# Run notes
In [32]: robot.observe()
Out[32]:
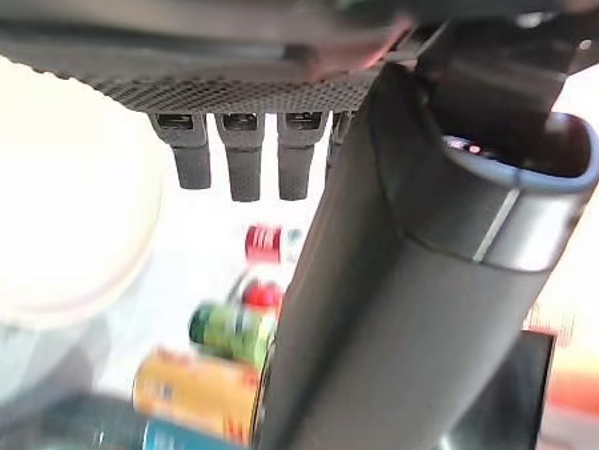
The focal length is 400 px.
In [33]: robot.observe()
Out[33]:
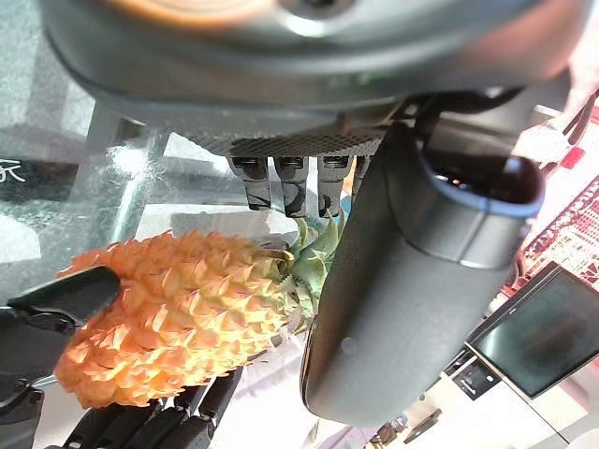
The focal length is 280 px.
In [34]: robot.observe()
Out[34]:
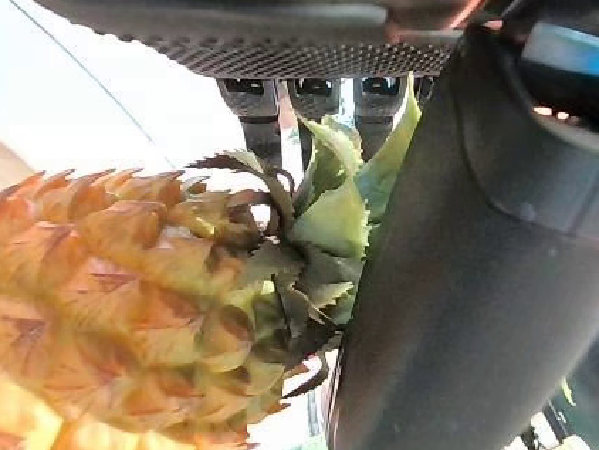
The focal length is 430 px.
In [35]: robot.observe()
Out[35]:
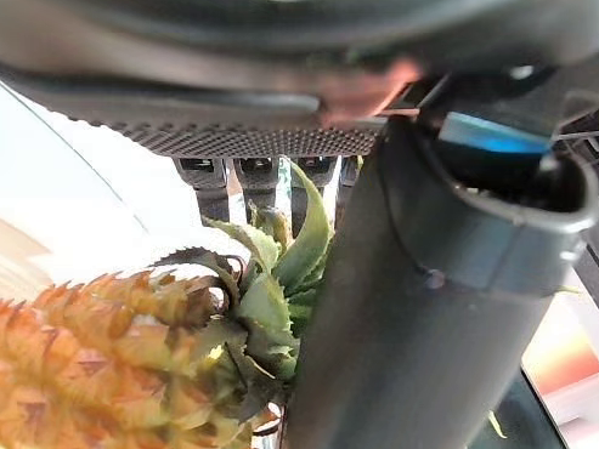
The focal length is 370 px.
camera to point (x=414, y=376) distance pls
Approximately 2.3 inches.
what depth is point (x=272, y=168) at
Approximately 4.6 inches.
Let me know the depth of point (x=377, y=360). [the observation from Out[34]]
Approximately 2.8 inches.
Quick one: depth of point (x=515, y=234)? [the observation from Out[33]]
Approximately 1.9 inches.
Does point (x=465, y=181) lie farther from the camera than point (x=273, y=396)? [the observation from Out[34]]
No.
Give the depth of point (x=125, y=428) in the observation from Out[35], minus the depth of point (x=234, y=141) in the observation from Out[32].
-2.6 inches.
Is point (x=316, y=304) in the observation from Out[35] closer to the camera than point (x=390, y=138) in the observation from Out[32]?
No.
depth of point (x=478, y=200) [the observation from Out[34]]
Approximately 1.9 inches.
